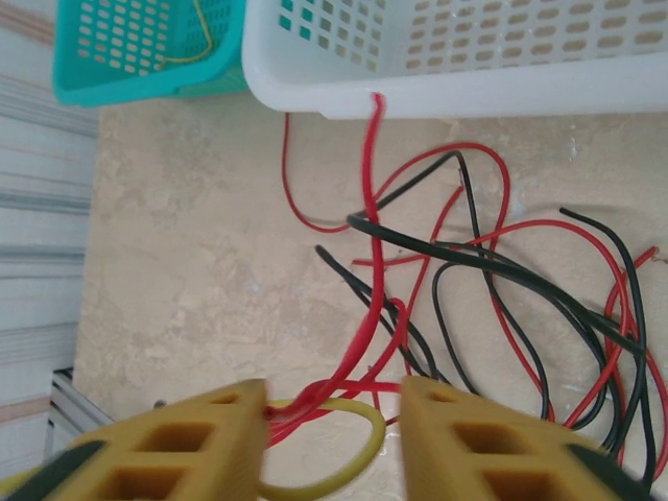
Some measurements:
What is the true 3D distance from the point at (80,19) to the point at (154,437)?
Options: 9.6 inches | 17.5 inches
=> 17.5 inches
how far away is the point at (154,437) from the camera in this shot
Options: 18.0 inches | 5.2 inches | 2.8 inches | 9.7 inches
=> 2.8 inches
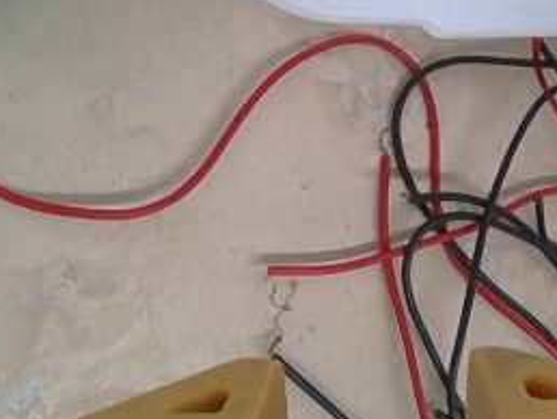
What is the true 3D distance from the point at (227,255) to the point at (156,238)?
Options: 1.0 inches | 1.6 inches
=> 1.0 inches
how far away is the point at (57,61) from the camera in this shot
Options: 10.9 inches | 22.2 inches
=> 10.9 inches
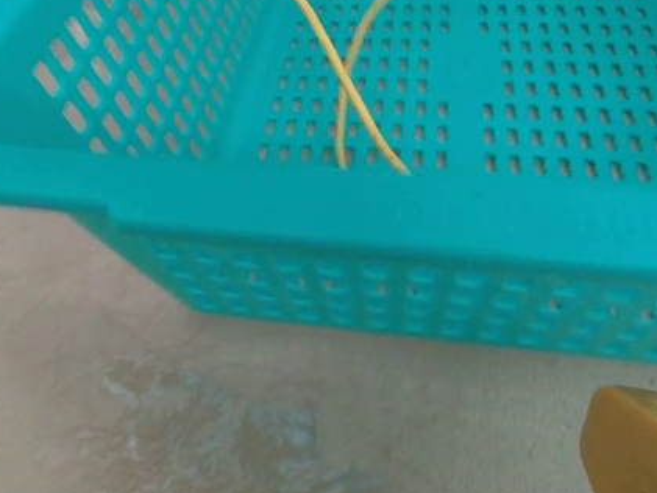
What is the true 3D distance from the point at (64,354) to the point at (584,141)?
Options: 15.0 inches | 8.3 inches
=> 8.3 inches
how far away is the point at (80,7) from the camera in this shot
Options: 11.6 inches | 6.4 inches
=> 6.4 inches
